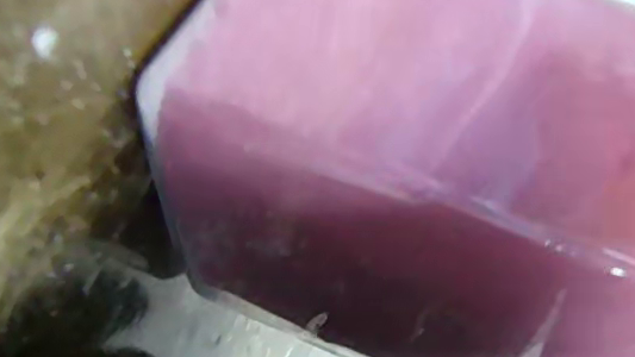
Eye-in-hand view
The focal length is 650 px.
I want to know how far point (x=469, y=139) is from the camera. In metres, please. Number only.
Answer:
0.078
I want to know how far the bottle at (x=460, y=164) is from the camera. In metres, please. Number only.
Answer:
0.076
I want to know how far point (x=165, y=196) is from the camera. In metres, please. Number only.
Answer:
0.102
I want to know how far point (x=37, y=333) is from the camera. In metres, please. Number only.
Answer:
0.090
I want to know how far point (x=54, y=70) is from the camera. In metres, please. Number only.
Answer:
0.076
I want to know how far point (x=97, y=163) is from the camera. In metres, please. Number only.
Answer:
0.088
